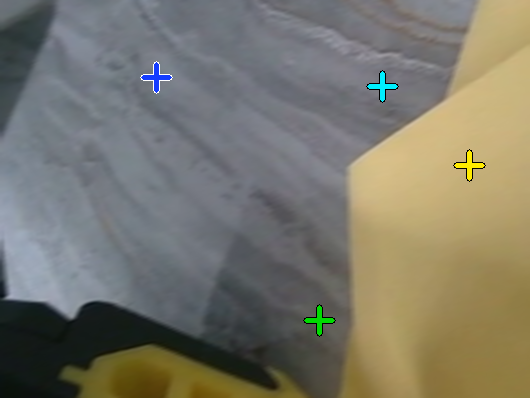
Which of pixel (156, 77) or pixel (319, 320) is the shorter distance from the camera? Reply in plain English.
Pixel (319, 320) is the nearer one.
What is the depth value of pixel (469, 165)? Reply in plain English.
The camera is 10.1 cm from pixel (469, 165).
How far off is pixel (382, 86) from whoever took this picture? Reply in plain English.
It's 12.1 cm away.
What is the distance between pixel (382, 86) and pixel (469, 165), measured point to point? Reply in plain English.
That's roughly 2.7 cm.
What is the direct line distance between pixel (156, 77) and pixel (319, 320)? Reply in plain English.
It's about 7.4 cm.
